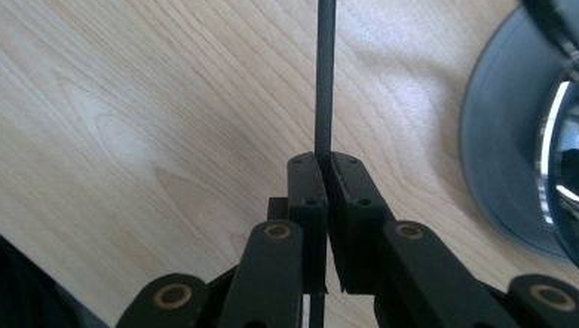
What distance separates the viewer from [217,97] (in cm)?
17.1

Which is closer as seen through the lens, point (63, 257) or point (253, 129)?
point (253, 129)

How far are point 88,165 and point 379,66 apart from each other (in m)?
0.168

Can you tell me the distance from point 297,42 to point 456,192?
0.118 metres

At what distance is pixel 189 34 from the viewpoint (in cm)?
16.4

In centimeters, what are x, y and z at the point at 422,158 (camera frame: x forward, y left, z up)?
(17.3, -7.2, 0.3)

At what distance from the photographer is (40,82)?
0.568 ft

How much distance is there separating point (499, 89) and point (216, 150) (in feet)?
0.491

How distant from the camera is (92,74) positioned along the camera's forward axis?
171 millimetres

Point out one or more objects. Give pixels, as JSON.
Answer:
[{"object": "thin black strip", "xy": [324, 66]}]

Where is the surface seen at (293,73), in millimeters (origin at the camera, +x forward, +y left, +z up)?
(166, -2, 47)

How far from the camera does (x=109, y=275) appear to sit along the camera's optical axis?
0.645 ft

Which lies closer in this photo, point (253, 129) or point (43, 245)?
point (253, 129)

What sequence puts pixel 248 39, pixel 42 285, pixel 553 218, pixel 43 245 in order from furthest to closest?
pixel 42 285
pixel 43 245
pixel 248 39
pixel 553 218

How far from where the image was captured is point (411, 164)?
174 mm

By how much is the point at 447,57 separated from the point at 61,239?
0.240 m

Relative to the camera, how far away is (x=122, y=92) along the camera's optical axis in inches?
6.78

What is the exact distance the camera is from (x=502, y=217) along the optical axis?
0.174 metres
